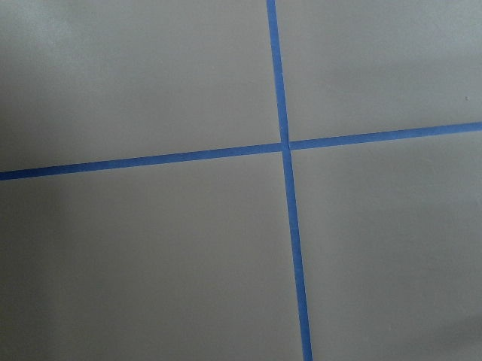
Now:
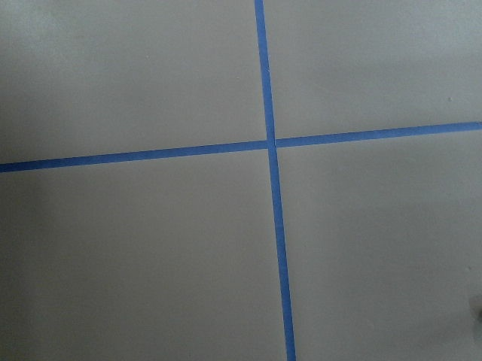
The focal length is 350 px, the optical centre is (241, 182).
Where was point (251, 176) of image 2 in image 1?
[266, 179]
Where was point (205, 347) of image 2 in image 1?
[222, 350]
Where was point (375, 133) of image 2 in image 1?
[390, 134]
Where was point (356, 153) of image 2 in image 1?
[371, 155]
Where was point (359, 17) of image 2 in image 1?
[373, 17]
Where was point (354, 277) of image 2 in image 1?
[371, 280]
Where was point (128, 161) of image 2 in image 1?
[143, 165]
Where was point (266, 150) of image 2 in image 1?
[280, 153]
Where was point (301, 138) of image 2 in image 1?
[315, 140]
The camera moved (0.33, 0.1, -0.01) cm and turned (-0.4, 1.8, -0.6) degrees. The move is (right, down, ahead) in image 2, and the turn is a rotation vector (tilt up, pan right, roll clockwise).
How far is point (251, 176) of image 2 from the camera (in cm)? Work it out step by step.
Same point in image 1: (266, 179)
Lens distortion: small
With the camera's turn undone = (266, 179) rotated by (0.4, -1.8, 0.6) degrees = (255, 177)
Parallax in x = 255 - 251 = 4 px, too small to triangulate
Estimated depth ~ 39.6 cm
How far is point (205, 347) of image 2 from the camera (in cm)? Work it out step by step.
Same point in image 1: (222, 350)
Lens distortion: small
With the camera's turn undone = (222, 350) rotated by (0.4, -1.8, 0.6) degrees = (209, 347)
Parallax in x = 209 - 205 = 4 px, too small to triangulate
Estimated depth ~ 39.1 cm
